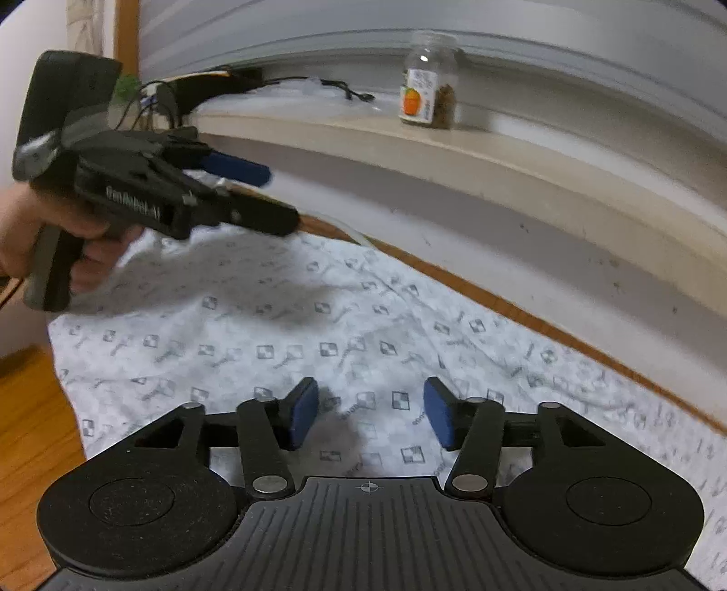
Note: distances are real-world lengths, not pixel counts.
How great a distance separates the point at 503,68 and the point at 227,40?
17.71 inches

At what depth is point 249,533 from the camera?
1.66 inches

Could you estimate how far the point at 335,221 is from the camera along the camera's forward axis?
339mm

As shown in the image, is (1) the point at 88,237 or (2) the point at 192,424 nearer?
(2) the point at 192,424

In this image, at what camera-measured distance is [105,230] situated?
0.143 metres

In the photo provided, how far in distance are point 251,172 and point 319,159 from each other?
0.119m

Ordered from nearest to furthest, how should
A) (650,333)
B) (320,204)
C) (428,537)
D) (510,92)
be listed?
1. (428,537)
2. (650,333)
3. (510,92)
4. (320,204)

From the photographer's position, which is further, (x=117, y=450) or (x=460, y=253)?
(x=460, y=253)

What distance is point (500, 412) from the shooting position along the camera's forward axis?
0.088 m

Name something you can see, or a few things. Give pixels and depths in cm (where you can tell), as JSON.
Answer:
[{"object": "wooden floor", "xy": [27, 436]}, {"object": "small clear jar", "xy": [427, 86]}, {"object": "low pale shelf", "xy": [477, 150], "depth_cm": 20.0}, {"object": "white printed garment", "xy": [317, 328]}, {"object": "black cable", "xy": [366, 97]}]

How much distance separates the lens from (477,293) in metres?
0.264

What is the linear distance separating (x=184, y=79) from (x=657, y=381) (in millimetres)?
629

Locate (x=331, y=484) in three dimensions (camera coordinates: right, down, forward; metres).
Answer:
(-0.007, 0.034, 0.057)

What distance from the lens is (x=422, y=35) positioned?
0.710ft

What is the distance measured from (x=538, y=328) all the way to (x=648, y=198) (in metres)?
0.140

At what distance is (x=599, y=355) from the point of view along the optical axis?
215 mm

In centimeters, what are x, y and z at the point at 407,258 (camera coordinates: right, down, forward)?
(3.1, -3.9, 29.6)

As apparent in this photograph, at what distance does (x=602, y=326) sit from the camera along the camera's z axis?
0.215 metres
